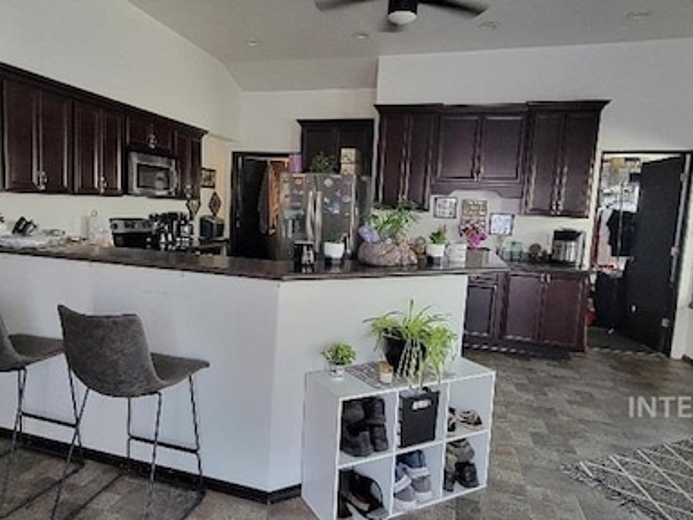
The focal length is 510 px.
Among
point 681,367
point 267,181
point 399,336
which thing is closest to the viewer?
point 399,336

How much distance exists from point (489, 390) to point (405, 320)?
58cm

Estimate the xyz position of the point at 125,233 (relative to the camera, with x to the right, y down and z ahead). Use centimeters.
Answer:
(-211, -25, 465)

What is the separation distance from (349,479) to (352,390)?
49cm

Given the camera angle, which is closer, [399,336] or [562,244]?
[399,336]

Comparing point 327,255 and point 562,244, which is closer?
point 327,255

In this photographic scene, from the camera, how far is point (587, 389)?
4301mm

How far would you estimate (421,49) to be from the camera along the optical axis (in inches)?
212

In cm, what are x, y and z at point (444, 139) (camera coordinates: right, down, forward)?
(101, -125, 541)

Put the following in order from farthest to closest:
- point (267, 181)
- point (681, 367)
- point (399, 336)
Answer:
1. point (267, 181)
2. point (681, 367)
3. point (399, 336)

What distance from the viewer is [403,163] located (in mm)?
5499

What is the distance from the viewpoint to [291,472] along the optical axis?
95.6 inches

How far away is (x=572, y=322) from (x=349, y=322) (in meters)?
3.37

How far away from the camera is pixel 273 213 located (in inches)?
248

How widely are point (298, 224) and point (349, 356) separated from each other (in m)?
1.83

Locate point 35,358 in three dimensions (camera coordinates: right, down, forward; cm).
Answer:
(-143, 45, 221)

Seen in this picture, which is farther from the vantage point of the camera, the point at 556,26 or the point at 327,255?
the point at 556,26

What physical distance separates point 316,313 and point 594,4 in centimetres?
359

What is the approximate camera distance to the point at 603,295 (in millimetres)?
6406

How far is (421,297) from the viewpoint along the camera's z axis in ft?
8.82

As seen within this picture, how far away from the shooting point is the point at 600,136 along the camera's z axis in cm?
532

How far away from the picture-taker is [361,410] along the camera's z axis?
7.67ft

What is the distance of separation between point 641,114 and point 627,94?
0.24 meters
